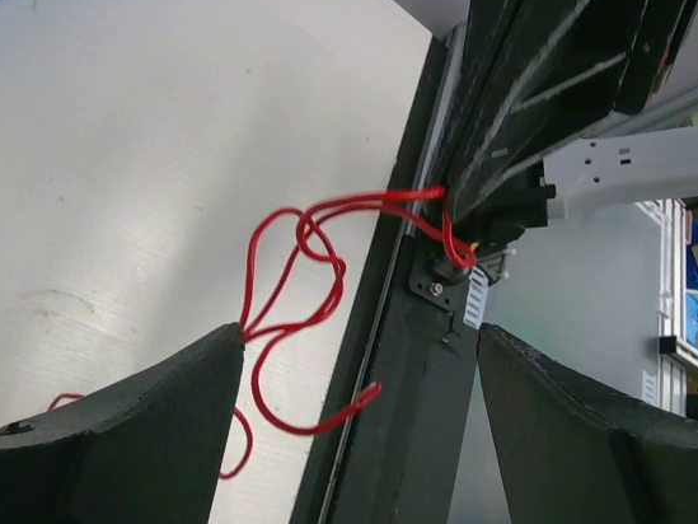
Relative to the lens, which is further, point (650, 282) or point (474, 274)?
point (650, 282)

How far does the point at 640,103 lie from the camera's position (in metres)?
0.17

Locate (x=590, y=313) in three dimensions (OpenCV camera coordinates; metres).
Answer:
(0.343, 0.073, 0.691)

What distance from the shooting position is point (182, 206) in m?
0.42

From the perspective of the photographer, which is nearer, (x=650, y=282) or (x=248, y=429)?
(x=248, y=429)

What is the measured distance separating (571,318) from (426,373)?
0.899 feet

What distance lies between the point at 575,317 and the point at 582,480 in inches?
25.73

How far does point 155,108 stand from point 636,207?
0.77 meters

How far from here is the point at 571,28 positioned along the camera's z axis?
0.16 metres

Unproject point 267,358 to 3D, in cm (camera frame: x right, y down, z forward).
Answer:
(-7.0, 8.3, 43.0)

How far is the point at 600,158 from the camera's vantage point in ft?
1.42

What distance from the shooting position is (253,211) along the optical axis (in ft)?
1.50

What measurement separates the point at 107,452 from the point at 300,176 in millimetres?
434

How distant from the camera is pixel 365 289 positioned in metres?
0.50

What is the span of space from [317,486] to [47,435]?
0.40 meters

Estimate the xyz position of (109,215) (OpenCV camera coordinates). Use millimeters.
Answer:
(-184, -36, 390)

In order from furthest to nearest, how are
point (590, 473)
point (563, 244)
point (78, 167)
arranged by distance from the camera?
point (563, 244) → point (78, 167) → point (590, 473)

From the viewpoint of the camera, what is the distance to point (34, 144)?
1.227 feet

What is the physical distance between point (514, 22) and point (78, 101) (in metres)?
0.37

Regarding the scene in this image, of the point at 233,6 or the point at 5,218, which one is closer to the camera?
the point at 5,218

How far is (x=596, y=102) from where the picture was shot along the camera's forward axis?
0.18 meters

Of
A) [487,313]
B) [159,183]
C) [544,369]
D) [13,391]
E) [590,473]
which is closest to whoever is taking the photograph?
[590,473]

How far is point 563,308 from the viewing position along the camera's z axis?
0.66 meters
